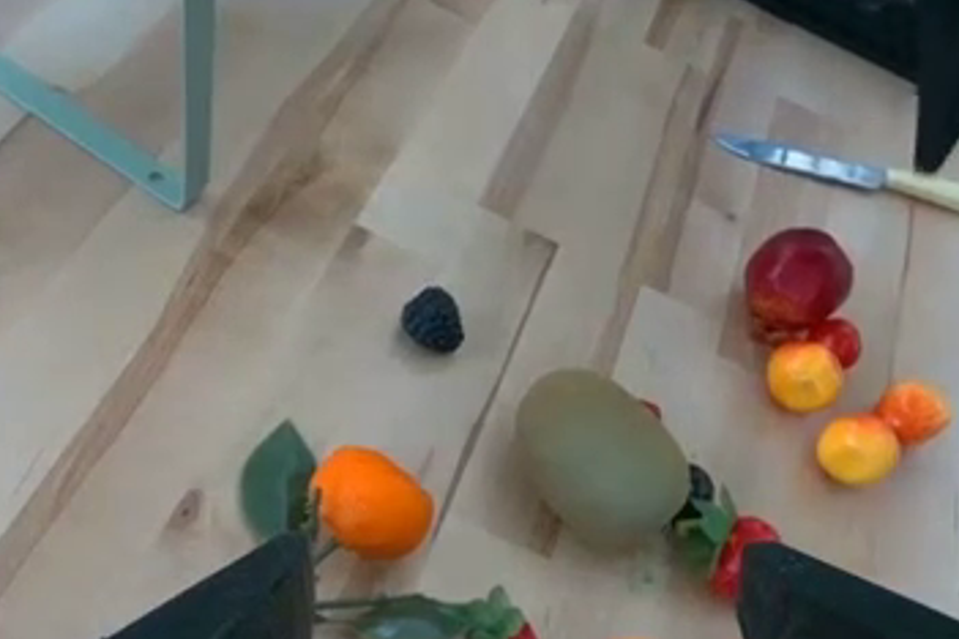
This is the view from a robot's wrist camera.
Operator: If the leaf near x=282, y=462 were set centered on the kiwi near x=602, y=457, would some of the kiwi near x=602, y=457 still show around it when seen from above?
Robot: Yes.
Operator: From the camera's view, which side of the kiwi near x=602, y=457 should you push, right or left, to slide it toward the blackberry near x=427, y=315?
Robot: Right.
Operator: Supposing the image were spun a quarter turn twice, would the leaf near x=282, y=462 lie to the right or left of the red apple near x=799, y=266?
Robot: Right.
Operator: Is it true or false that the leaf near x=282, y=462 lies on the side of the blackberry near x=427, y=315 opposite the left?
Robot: False.
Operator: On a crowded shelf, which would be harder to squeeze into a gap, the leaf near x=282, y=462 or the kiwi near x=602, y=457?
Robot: The kiwi.
